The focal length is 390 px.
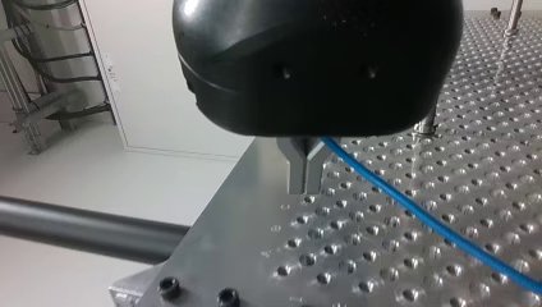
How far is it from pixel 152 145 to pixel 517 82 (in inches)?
59.73

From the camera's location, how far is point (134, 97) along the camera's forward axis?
1.58 metres

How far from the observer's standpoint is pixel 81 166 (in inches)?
64.78

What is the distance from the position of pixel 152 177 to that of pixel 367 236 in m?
1.44

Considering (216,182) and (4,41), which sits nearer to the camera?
(216,182)

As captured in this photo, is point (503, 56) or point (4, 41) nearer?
point (503, 56)

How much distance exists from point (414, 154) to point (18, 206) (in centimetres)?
30.1

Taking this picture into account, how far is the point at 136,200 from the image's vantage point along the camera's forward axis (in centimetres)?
142.1

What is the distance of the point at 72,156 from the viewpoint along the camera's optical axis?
5.672 feet

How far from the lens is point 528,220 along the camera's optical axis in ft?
0.71

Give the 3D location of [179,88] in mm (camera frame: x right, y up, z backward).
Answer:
(-368, 295, -1494)

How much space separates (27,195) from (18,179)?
14.7 centimetres

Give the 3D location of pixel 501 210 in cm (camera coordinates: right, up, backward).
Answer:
(13.1, -2.6, -22.6)

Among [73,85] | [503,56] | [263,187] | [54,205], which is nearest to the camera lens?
[263,187]

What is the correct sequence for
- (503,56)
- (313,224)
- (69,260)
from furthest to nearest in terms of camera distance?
(69,260) > (503,56) > (313,224)

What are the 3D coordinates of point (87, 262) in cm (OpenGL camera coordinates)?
(-57.1, -29.5, -118.6)

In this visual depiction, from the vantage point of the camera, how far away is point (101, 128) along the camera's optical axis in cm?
194.3

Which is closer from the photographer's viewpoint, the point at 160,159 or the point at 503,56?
the point at 503,56

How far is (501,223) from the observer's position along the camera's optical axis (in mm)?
216

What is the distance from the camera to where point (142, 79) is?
1522mm

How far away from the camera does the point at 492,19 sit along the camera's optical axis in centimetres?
60.8

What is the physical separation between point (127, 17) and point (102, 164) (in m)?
0.62

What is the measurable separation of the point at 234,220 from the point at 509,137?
0.22 metres
